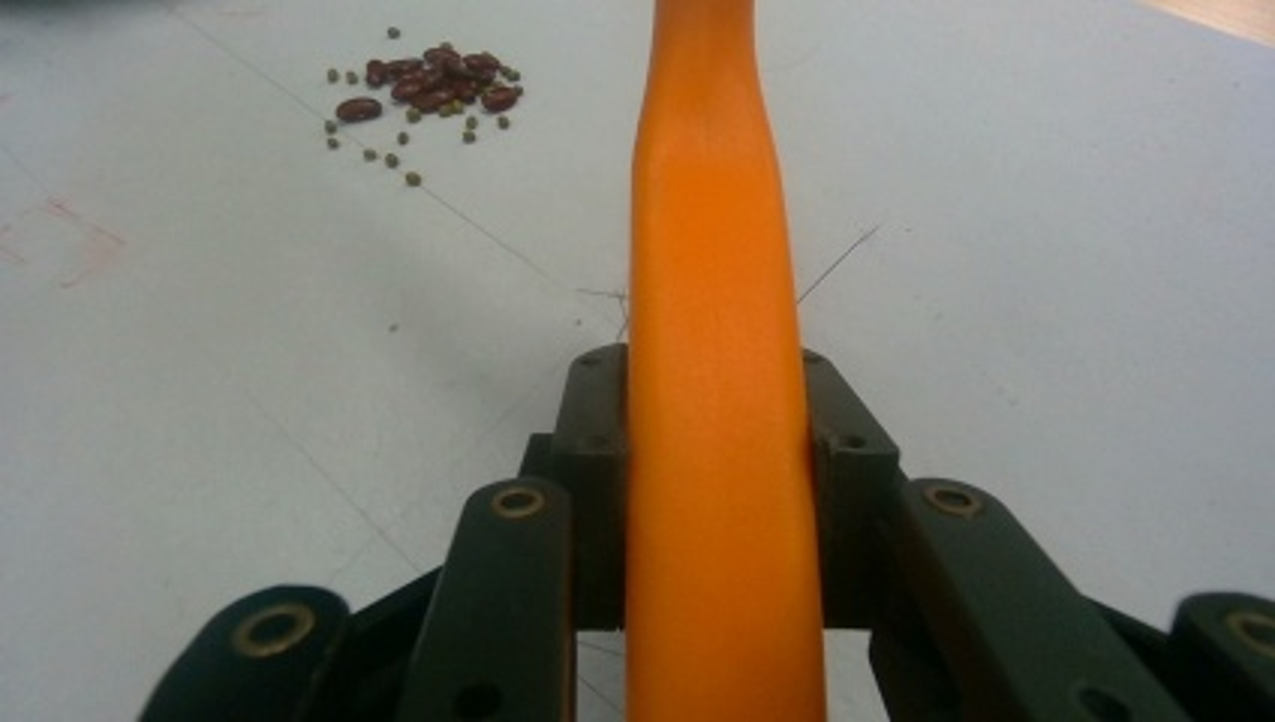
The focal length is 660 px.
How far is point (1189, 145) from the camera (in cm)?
25.7
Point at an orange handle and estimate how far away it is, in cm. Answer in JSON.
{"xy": [723, 624], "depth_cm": 7.1}
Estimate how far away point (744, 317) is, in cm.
8.9
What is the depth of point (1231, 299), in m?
0.218
